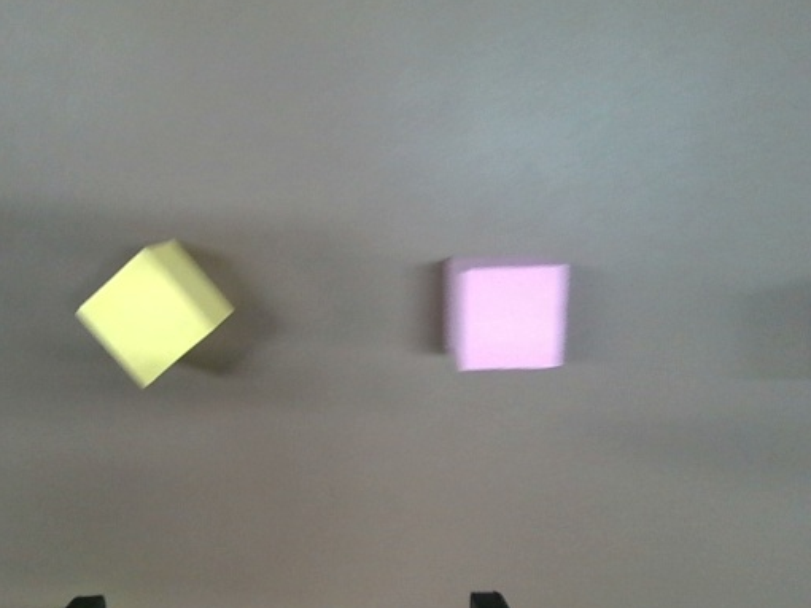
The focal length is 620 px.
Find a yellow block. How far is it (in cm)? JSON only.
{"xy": [153, 309], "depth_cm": 36.4}
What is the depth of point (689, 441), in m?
0.446
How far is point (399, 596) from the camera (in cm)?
50.1
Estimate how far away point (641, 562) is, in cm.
47.9
